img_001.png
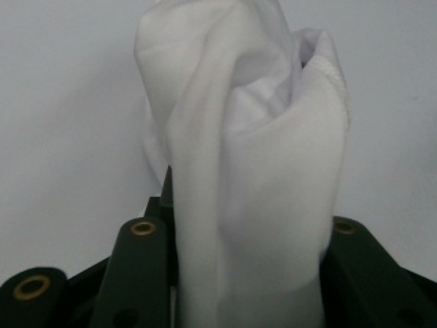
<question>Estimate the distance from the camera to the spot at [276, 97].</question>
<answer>Roughly 78 mm.</answer>
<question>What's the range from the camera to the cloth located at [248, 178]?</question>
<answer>Roughly 70 mm.</answer>
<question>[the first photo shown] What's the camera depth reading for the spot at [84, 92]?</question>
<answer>Roughly 169 mm.</answer>
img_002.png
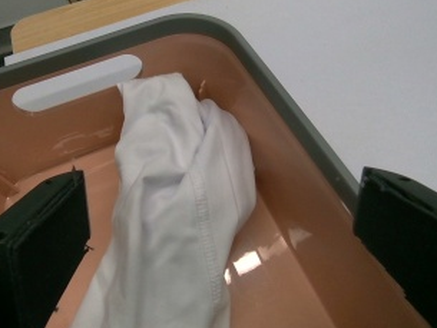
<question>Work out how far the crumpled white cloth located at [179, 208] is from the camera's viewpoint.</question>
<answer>Roughly 144 mm.</answer>
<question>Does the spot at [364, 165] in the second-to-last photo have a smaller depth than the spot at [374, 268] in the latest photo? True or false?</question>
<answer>False.</answer>
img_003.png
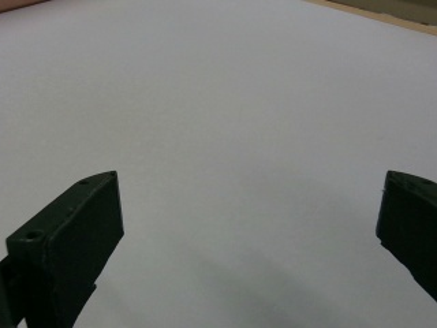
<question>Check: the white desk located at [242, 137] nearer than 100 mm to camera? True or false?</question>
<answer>False.</answer>
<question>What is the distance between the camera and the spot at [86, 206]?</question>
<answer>Roughly 73 mm.</answer>
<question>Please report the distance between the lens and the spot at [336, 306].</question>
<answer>Roughly 124 mm.</answer>
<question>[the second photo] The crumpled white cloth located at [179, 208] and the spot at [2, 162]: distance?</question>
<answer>Roughly 147 mm.</answer>
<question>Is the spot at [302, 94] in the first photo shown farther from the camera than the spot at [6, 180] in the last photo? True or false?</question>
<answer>False.</answer>
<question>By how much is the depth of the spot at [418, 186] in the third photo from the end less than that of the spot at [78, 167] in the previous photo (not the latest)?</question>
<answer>62 mm.</answer>
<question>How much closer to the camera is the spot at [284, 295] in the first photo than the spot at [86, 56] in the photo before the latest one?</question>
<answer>111 mm.</answer>
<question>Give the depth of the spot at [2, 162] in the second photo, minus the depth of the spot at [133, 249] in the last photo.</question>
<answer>62 mm.</answer>
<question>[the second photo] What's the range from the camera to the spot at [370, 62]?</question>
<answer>Roughly 292 mm.</answer>
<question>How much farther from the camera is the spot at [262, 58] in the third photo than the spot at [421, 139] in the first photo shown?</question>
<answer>93 mm.</answer>
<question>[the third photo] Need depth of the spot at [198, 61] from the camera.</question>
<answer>Roughly 276 mm.</answer>
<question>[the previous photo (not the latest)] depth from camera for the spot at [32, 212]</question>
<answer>Roughly 65 mm.</answer>
